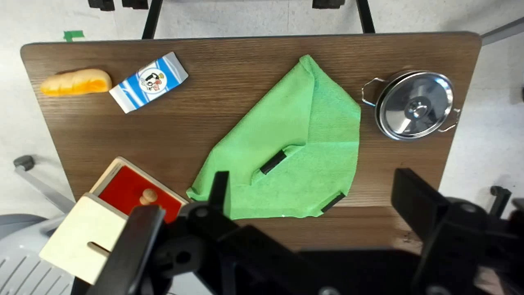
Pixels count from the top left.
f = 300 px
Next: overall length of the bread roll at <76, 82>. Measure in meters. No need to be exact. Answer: 0.10 m.
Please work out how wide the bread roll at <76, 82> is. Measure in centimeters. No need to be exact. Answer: 3 cm.
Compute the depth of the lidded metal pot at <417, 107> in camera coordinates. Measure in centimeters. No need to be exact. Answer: 41 cm.
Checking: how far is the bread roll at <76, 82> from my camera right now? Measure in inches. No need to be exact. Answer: 16 in.
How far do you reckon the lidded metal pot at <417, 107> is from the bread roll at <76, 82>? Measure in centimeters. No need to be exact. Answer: 47 cm.
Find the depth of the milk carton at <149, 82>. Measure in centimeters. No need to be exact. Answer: 39 cm.
